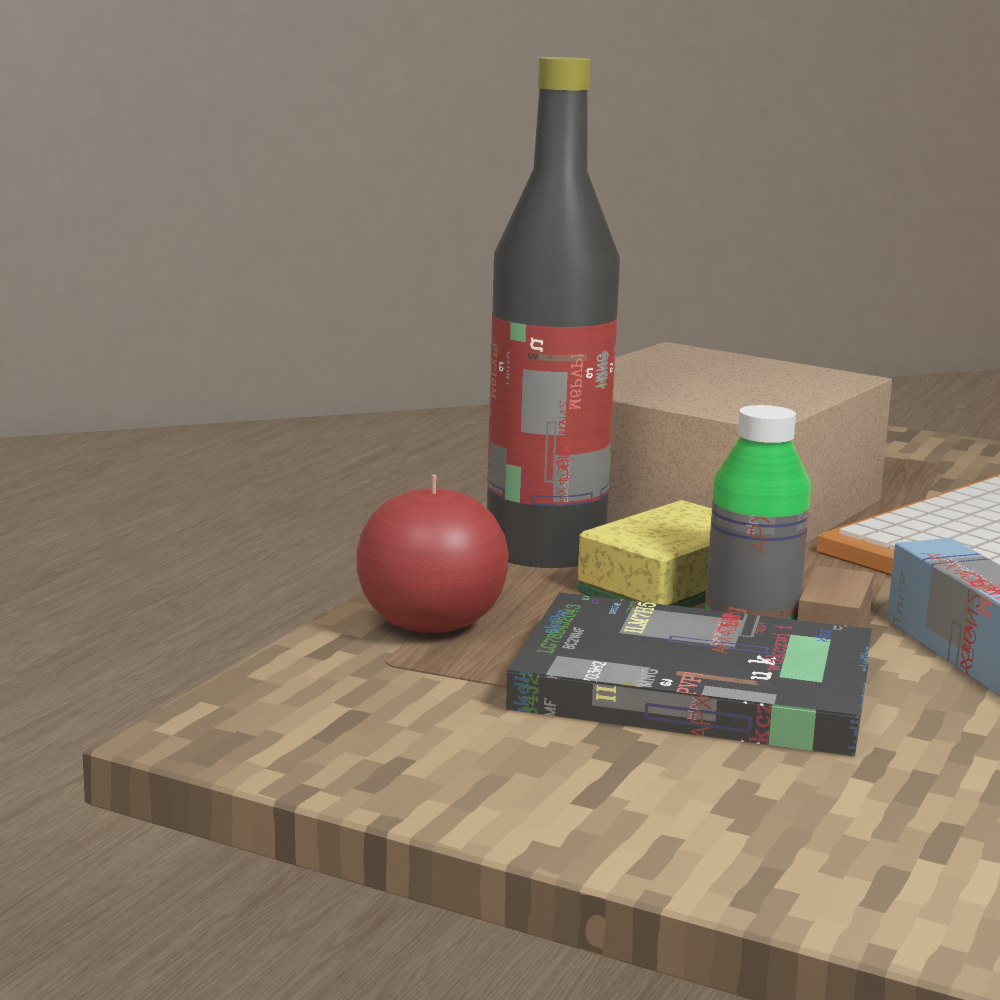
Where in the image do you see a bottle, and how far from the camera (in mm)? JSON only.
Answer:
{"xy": [759, 519], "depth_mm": 919}

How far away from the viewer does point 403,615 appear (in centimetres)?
91.9

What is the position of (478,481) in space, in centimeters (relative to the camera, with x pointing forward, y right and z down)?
(397.2, -5.0, -4.3)

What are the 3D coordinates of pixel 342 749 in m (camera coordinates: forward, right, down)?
(0.805, -0.074, 0.117)

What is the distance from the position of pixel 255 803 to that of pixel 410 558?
19.0 centimetres

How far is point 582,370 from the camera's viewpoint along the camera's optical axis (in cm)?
102.1

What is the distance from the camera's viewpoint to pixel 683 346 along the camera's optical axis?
4.145ft

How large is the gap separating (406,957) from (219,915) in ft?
0.825

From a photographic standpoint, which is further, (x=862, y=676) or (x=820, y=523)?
(x=820, y=523)

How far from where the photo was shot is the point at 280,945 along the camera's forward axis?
6.826 ft

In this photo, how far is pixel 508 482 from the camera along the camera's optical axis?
1.047 m

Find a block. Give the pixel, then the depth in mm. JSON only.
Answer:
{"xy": [837, 597], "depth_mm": 942}

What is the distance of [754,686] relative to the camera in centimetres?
83.6

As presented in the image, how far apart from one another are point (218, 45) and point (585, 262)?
3351 millimetres

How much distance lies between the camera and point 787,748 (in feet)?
2.692

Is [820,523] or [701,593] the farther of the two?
[820,523]

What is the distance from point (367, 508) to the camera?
12.307ft

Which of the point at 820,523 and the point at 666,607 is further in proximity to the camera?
the point at 820,523

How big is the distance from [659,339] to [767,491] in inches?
154.71
